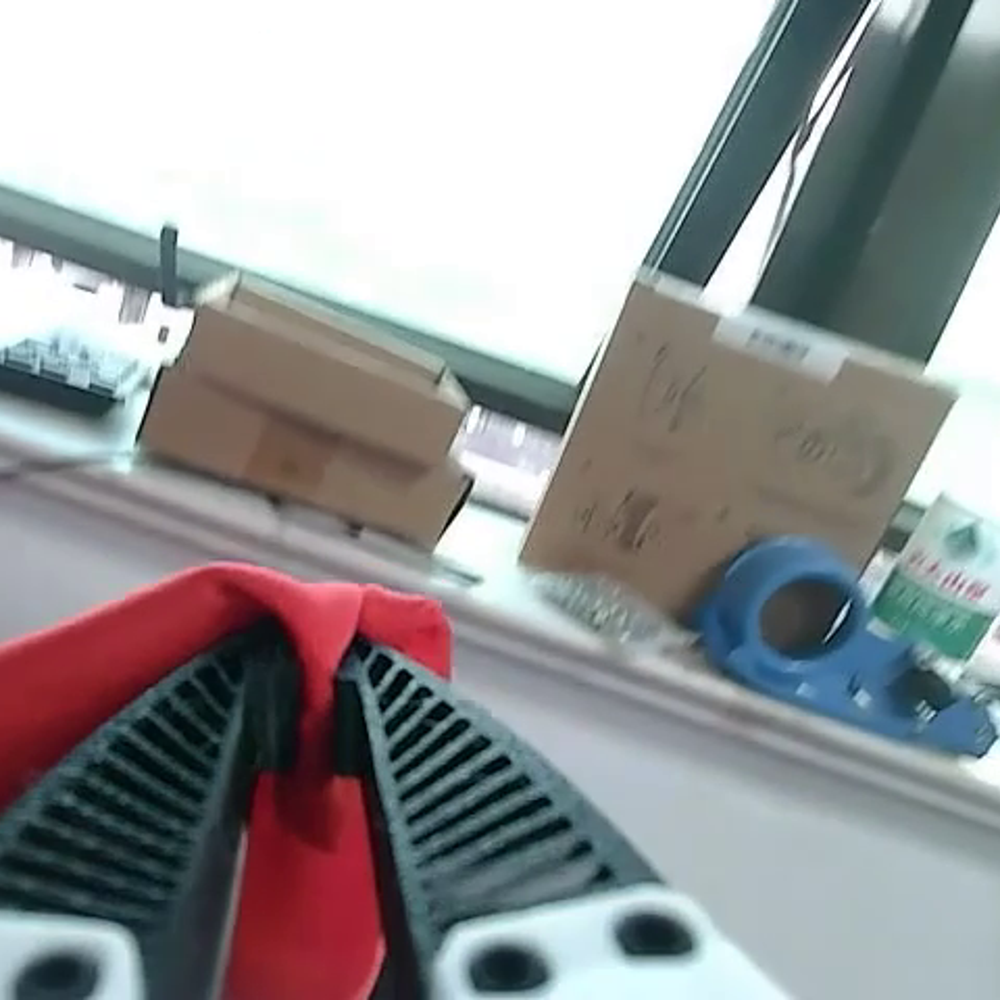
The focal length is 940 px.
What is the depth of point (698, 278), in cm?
82.8
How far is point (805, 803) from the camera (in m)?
0.527
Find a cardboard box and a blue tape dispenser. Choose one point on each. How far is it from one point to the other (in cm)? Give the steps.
Cardboard box: pixel (721, 432), depth ≈ 54.2 cm
Blue tape dispenser: pixel (865, 678), depth ≈ 54.1 cm
Offset across the image ≈ 16.3 cm
Depth offset = 54.2 - 54.1 = 0.1 cm
Total distance = √(offset across the image² + depth offset²) = √(16.3² + 0.1²) = 16.3 cm
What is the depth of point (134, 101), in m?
0.848
